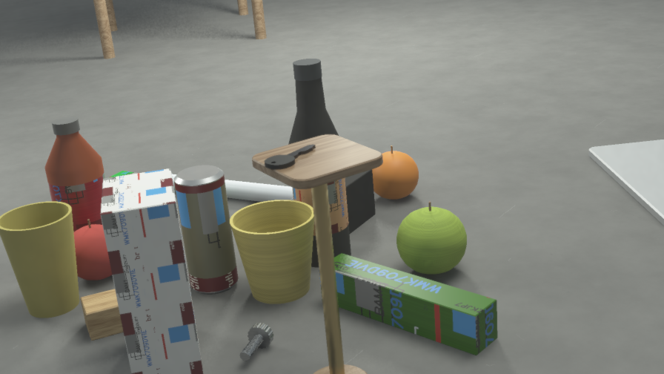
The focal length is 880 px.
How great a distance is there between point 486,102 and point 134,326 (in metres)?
0.929

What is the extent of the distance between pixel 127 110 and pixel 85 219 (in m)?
0.700

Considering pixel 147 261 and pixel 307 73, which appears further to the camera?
pixel 307 73

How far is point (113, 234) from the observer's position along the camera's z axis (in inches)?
29.42

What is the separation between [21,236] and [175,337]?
0.222m

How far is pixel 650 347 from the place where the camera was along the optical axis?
0.796m

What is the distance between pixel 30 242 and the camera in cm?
90.2

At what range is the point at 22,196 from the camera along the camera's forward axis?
130.6 cm

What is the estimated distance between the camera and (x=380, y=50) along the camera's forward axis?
2005mm

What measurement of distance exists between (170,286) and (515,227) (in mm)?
461

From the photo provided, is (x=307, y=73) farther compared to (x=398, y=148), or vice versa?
(x=398, y=148)

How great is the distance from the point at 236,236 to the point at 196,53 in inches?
51.60

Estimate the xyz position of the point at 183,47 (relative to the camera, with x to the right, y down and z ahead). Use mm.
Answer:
(-375, -353, 2226)

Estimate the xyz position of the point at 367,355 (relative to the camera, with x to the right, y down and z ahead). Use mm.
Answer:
(34, 157, 824)

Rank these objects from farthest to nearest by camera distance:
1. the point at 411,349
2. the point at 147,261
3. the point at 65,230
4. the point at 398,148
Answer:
the point at 398,148, the point at 65,230, the point at 411,349, the point at 147,261

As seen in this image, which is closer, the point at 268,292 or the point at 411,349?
the point at 411,349

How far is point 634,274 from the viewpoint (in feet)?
3.036

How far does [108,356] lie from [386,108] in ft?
2.727

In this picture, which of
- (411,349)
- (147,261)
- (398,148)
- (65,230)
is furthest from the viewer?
(398,148)

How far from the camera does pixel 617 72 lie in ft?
5.449

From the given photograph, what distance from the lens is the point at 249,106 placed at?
1.658 m

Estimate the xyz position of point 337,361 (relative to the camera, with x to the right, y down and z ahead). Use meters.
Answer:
(0.005, 0.150, 0.759)

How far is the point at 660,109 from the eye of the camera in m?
1.431
